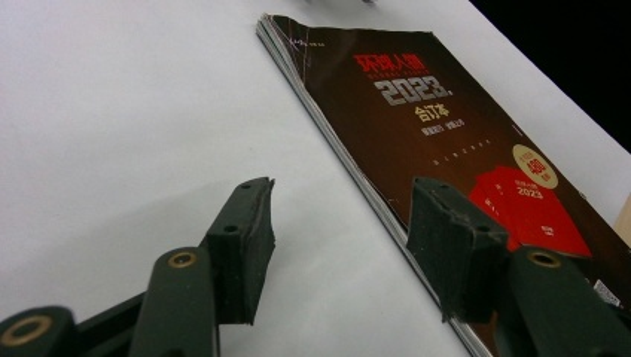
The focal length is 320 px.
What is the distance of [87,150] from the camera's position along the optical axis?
0.13 metres

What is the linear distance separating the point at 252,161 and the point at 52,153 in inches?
3.05

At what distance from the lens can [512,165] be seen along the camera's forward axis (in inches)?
9.73

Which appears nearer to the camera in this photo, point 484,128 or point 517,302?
point 517,302

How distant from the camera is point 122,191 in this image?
12.4 cm

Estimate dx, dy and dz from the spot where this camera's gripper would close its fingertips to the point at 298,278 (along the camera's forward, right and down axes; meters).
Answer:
(0.020, -0.016, 0.034)

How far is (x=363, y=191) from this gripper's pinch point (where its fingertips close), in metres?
0.06

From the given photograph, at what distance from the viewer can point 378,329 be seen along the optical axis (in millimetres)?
135

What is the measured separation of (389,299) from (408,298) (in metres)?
0.01

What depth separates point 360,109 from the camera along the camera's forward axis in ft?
0.68

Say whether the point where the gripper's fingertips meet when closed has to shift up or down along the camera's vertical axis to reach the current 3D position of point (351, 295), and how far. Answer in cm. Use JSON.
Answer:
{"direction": "down", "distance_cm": 4.3}

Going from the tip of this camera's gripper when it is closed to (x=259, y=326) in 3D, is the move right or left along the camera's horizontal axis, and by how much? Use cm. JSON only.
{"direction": "left", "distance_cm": 3.0}

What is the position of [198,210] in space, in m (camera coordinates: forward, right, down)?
(0.132, -0.048, 0.013)

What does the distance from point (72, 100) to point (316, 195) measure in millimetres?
115

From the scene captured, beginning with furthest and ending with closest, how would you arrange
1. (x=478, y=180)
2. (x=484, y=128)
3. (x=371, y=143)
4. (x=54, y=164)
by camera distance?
(x=484, y=128), (x=478, y=180), (x=371, y=143), (x=54, y=164)

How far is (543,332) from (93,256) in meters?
0.13

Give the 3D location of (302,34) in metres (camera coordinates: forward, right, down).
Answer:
(0.221, -0.008, -0.099)

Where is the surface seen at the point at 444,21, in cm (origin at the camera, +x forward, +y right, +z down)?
(38.9, 15.6, -19.1)

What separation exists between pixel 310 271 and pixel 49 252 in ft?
0.30

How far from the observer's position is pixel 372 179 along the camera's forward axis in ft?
0.56

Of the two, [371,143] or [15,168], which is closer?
[15,168]

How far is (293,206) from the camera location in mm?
152

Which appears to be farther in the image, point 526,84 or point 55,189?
point 526,84

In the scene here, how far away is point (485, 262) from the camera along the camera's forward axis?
0.07 m

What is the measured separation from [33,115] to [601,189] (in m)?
0.42

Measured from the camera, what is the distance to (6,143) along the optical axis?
0.12m

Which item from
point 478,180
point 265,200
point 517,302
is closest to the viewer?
point 517,302
